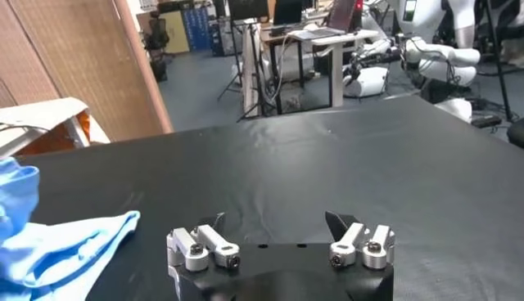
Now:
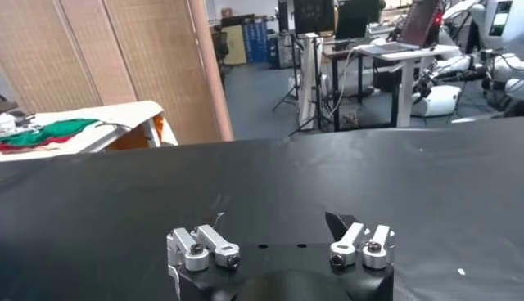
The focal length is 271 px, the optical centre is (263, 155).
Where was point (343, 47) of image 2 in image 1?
[279, 32]
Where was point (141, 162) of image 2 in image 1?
[51, 166]
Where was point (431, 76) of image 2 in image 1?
[359, 59]
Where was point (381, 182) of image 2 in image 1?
[288, 165]
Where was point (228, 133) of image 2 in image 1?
[167, 126]
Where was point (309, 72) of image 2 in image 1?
[249, 59]
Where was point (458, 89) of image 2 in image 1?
[386, 70]
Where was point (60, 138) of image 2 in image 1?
out of view
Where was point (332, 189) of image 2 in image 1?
[243, 175]
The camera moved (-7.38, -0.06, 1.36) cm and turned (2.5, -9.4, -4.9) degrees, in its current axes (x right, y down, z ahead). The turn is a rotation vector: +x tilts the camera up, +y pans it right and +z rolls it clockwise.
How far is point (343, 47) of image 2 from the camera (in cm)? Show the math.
Match in image 1: (279, 32)
Lens distortion: small
Without the rotation = (279, 32) rotated by (-2.5, 9.4, 4.9) degrees = (334, 47)
Parallax in x = 334 - 343 = -9 px, too small to triangulate
Estimated depth ~ 220.4 cm
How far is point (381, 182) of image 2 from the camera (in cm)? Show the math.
Match in image 1: (288, 165)
Lens distortion: small
Without the rotation = (288, 165) rotated by (-2.5, 9.4, 4.9) degrees = (333, 181)
Parallax in x = 333 - 381 = -48 px
Pixels from centre = 333 - 263 = 70 px
Depth = (focal length * move right - pixels from centre * move ahead) / parallax = (271 * (-7.38) - 70 * 1.36) / (-48) = (-1999.98 - 95.2) / (-48) = -2095.18 / (-48) = 43.6 cm
